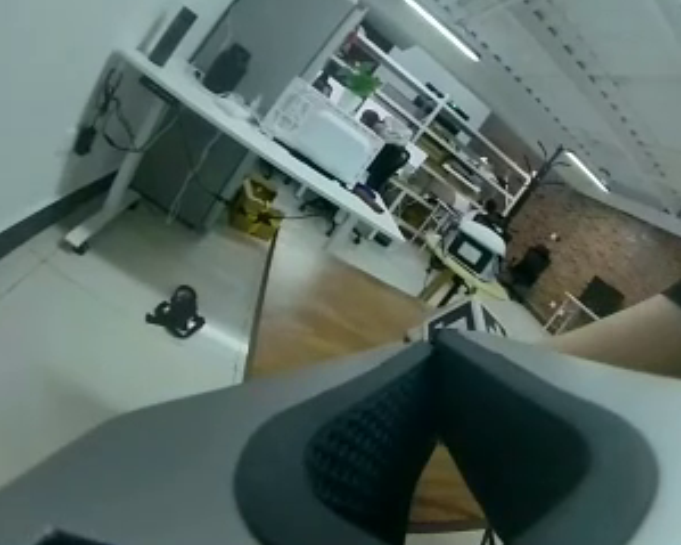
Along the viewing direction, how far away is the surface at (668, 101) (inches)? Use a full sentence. Seen from the camera, the surface at (668, 101) lies at a depth of 75.1 in.
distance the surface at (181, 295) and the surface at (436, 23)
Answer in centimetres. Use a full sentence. Measured in 3D, the distance from the surface at (181, 295) to the surface at (436, 23) is 369.7 cm.
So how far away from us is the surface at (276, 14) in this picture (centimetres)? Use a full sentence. The distance between the lens and the surface at (276, 14) is 141.3 cm.
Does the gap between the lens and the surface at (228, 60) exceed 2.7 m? No
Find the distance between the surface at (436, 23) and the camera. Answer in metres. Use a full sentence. The surface at (436, 23) sits 3.093 m from the camera.
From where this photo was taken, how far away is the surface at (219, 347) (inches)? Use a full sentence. The estimated depth of the surface at (219, 347) from the camera is 57.1 in.
